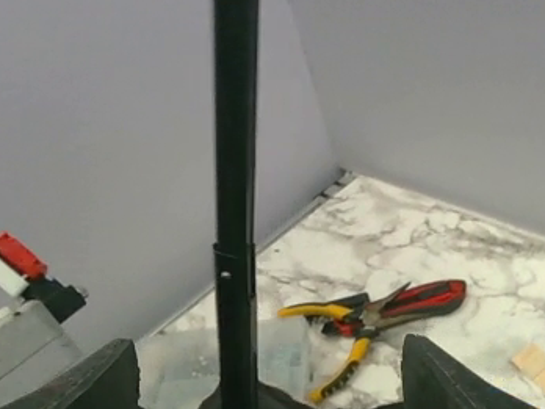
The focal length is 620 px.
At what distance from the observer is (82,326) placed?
29.59 inches

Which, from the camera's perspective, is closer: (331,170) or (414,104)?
(414,104)

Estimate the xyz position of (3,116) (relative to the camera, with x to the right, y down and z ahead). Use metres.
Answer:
(-0.268, -0.086, 0.632)

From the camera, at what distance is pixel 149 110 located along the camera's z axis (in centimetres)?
72.9

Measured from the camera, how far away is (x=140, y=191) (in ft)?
2.46

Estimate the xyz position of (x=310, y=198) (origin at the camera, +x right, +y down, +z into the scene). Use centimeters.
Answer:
(5.8, -0.8, 92.9)

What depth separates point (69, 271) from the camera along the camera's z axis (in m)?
0.72

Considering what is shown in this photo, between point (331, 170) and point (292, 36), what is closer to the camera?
point (292, 36)

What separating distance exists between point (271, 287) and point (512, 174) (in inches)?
12.26

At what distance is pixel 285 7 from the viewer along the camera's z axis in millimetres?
808

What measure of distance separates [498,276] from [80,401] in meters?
0.63

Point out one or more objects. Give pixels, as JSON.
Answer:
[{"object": "shaft", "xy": [235, 206]}]

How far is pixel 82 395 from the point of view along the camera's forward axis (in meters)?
0.11

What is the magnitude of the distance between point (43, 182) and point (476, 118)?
475 millimetres

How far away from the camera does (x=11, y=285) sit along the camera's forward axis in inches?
7.61

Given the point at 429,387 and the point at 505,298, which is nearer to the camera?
the point at 429,387

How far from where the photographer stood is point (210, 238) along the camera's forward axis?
2.747 ft

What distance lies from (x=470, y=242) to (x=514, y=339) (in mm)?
155
